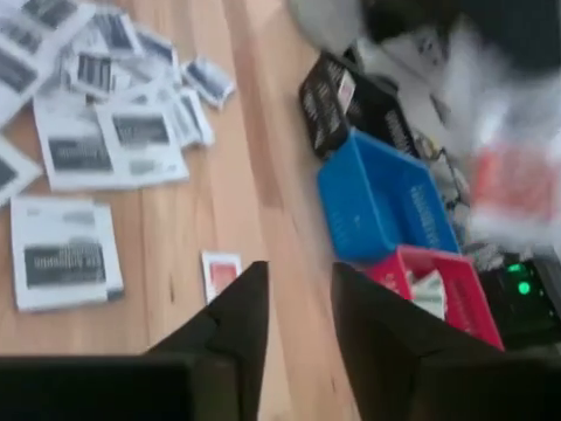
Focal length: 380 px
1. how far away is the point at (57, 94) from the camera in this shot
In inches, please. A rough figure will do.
9 in
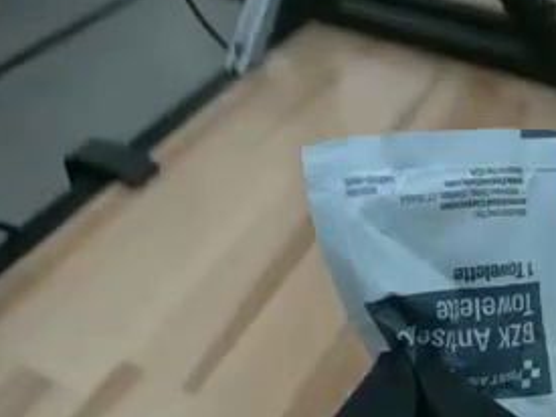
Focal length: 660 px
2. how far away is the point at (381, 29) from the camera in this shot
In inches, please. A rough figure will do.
23 in
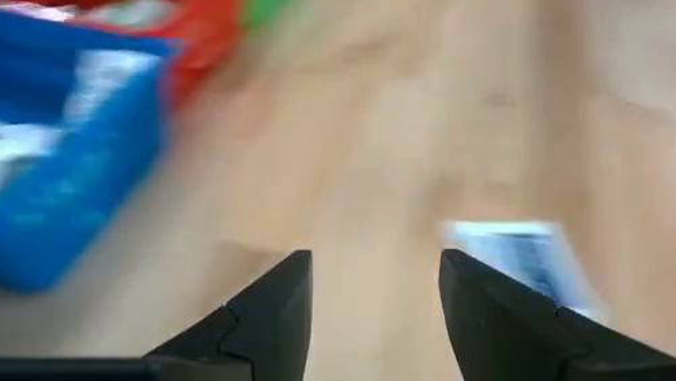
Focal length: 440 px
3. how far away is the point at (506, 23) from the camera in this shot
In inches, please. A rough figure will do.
13 in
